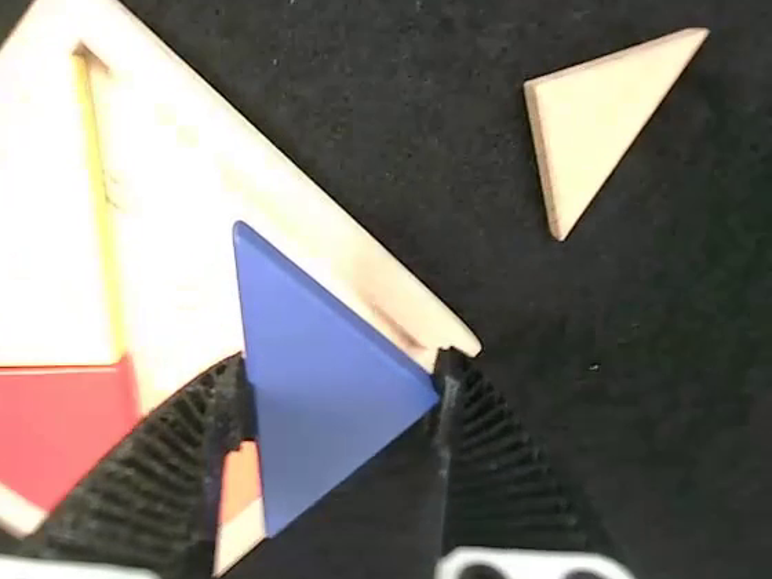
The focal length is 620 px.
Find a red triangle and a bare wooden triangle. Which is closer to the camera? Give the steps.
Red triangle: at (15, 412), depth ≈ 15.6 cm
Bare wooden triangle: at (607, 109), depth ≈ 12.9 cm
Depths: 12.9 < 15.6
Closer to the camera: bare wooden triangle
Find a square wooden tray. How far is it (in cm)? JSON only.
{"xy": [196, 126], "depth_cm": 13.4}
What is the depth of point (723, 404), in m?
0.167
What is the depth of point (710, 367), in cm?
16.3
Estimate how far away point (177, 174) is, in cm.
14.0
